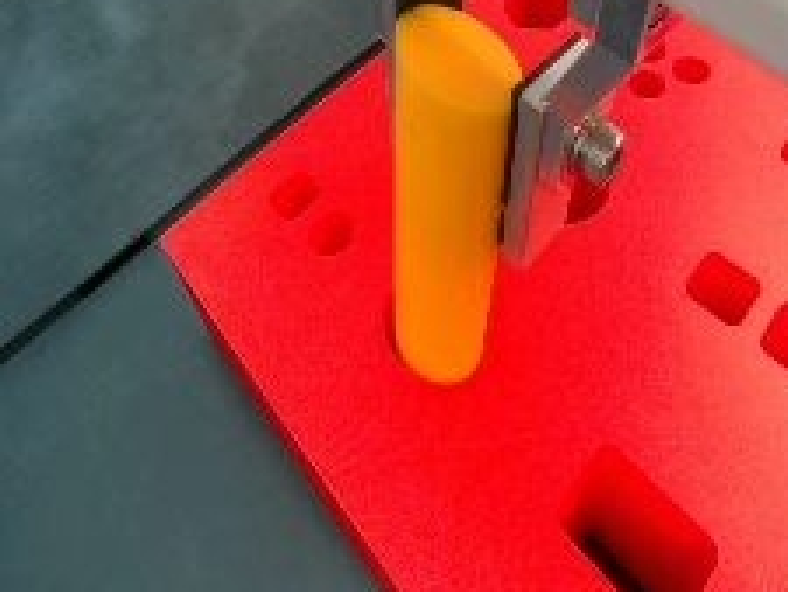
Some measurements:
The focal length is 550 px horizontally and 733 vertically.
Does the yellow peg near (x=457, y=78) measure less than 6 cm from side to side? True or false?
True.

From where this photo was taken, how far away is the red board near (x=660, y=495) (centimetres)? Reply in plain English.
From the viewpoint of this photo, the red board near (x=660, y=495) is 14.3 cm away.

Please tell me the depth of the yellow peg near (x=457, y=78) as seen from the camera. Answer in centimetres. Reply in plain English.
Looking through the camera, the yellow peg near (x=457, y=78) is about 11.5 cm away.

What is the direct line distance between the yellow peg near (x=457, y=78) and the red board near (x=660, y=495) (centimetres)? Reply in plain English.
Taking depth into account, the yellow peg near (x=457, y=78) and the red board near (x=660, y=495) are 9.6 cm apart.

